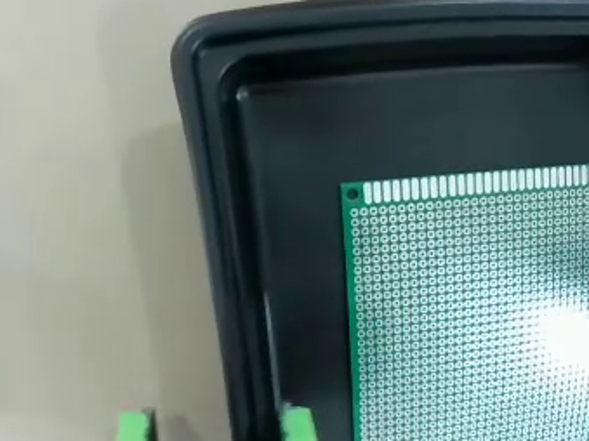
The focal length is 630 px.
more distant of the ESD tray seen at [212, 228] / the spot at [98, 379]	the spot at [98, 379]
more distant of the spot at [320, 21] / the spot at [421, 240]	the spot at [421, 240]
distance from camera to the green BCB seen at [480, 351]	17.2 centimetres
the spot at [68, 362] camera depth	16.2 centimetres
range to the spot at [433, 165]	16.2 centimetres
